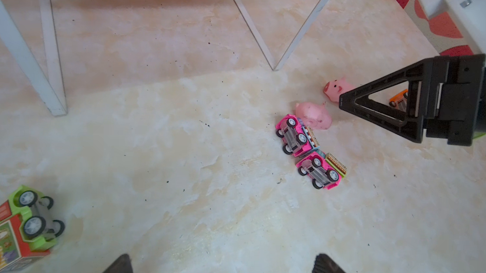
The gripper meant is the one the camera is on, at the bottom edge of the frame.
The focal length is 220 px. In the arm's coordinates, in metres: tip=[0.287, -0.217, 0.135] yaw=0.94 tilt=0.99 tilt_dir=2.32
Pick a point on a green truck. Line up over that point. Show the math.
Green truck: pixel (24, 229)
Spot straight below the gripper: (188, 264)
Gap right in the picture ≈ -0.123 m
Gap up in the picture ≈ 0.021 m
Picture right, in the arm's axes = (cos(yaw), sin(yaw)) = (cos(0.94), sin(0.94)) = (0.590, 0.808)
Picture up, in the arm's axes = (-sin(yaw), cos(yaw)) = (-0.808, 0.590)
Move = gap right × picture right + gap up × picture up = -0.123 × (0.590, 0.808) + 0.021 × (-0.808, 0.590) = (-0.090, -0.087) m
Target = tip + move = (0.287, -0.217) + (-0.090, -0.087) = (0.197, -0.304) m
Length of the move = √((-0.090)² + (-0.087)²) = 0.125 m
Lined up to begin with (within 0.02 m)? 0.125 ≥ 0.02, so no
